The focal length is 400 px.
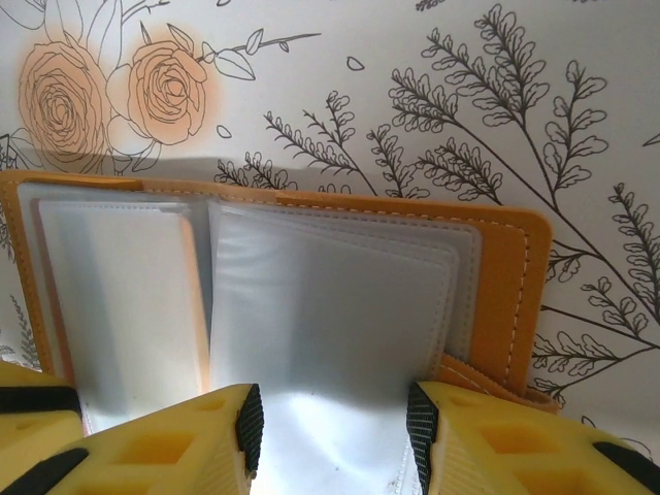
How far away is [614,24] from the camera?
0.07m

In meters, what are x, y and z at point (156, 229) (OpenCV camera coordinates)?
(-0.046, -0.005, 0.104)

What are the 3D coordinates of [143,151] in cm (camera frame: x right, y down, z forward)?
(-5.4, -2.7, 11.4)

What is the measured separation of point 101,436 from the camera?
0.07m

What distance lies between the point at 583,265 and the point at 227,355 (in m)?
0.09

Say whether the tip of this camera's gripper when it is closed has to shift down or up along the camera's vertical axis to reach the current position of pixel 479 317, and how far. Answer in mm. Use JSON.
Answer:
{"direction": "up", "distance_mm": 21}

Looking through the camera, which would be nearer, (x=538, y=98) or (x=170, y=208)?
(x=538, y=98)

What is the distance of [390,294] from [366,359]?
1.7cm

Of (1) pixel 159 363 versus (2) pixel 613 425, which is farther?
(1) pixel 159 363

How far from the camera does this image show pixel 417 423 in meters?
0.09

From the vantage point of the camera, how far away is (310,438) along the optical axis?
0.335 ft

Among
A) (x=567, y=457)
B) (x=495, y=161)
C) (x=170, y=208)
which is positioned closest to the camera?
(x=567, y=457)

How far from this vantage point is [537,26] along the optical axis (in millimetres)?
72

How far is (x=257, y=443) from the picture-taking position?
0.09 metres

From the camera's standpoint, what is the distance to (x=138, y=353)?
0.393 feet

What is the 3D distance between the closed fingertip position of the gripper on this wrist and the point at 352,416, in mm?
7

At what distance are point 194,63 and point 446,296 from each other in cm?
8.3

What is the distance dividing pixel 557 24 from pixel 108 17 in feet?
0.36

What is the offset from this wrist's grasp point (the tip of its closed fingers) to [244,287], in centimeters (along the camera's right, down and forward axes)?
(-2.2, -2.6, 0.3)

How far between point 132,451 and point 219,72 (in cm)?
8.3

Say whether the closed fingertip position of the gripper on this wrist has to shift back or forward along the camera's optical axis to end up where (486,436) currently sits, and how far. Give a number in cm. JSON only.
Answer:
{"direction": "back", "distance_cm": 2.4}

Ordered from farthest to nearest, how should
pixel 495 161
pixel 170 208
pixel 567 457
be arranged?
1. pixel 170 208
2. pixel 495 161
3. pixel 567 457

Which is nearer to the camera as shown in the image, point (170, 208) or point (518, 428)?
point (518, 428)

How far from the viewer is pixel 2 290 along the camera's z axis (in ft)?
0.52

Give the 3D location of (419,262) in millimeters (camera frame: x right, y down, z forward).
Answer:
(17, 3, 82)

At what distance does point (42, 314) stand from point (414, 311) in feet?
0.41

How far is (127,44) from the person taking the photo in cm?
10.7
